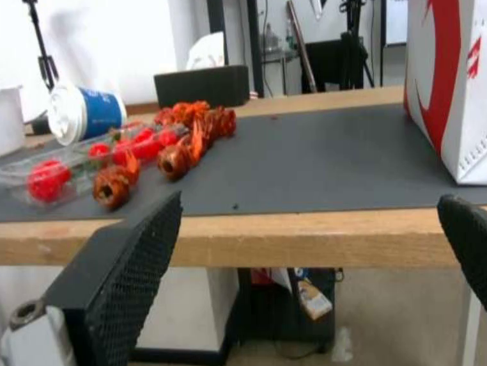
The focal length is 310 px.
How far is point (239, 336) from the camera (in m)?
1.259
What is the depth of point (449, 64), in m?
0.278
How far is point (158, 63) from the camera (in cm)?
91.8
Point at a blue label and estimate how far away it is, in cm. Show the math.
Position in the image: (103, 113)
Edges: (86, 113), (120, 109)
Apparent size = √((120 − 86)² + (113 − 109)²) = 34 px
Physical size ≈ 7.2 cm
Distance from the camera = focal length × physical size / apparent size = 310 × 7.2 / 34 = 65.6 cm
